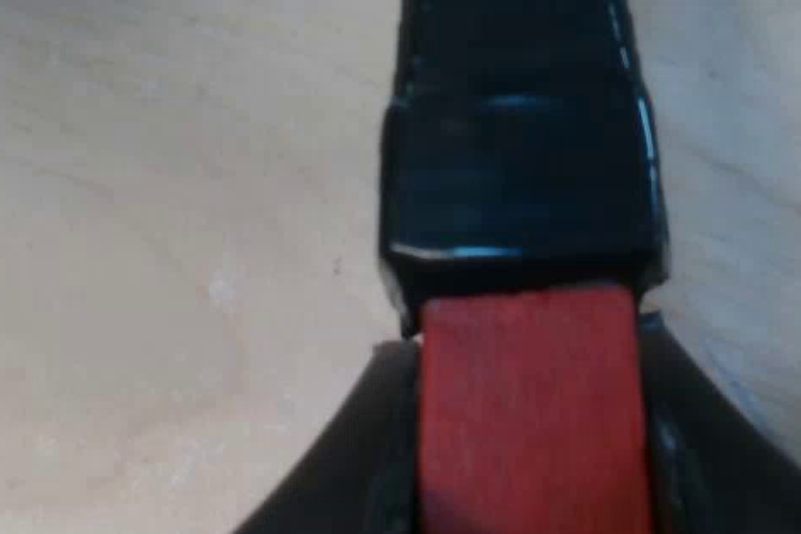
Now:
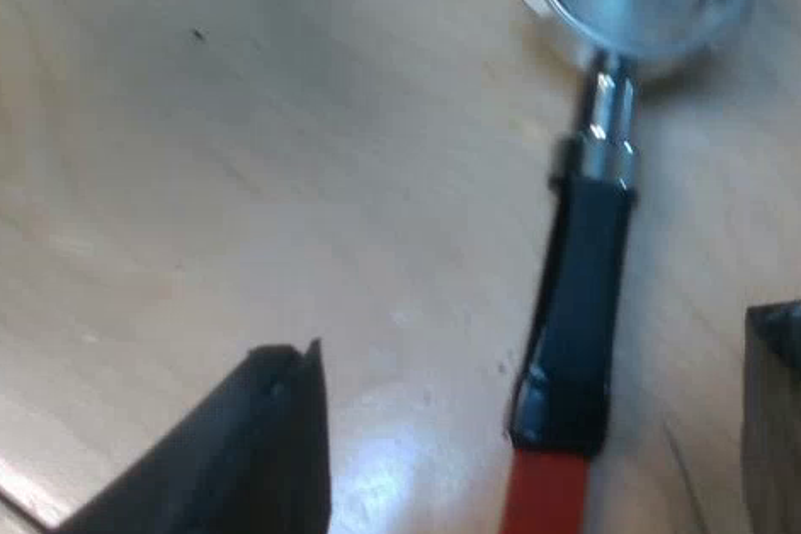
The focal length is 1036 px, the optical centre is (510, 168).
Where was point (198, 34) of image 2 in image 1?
out of view
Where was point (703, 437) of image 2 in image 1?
[787, 376]
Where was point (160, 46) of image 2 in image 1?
out of view
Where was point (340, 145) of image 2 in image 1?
[90, 47]
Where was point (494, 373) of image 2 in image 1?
hidden
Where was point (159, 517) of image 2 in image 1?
on the gripper
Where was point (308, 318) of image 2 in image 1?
[72, 331]
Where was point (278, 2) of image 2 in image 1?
out of view
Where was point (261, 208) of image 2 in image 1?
out of view
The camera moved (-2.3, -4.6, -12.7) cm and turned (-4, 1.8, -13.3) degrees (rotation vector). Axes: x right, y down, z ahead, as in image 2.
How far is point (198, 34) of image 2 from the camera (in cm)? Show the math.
Match in image 1: out of view, so can't triangulate
Depth ~ 32.3 cm
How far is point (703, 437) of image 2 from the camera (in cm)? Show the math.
Match in image 1: (787, 376)
Lens distortion: small
With the camera's turn undone = (787, 376) rotated by (4, -1.8, 13.3) degrees = (704, 354)
Parallax in y = 354 - 437 = -83 px
Pixels from centre = 354 - 168 = 186 px
Depth = (focal length * move down - pixels from centre * move ahead) / parallax = (1036 * (-4.6) - 186 * (-12.7)) / (-83) = (-4765.6 - (-2362.2)) / (-83) = -2403.4 / (-83) = 29.0 cm
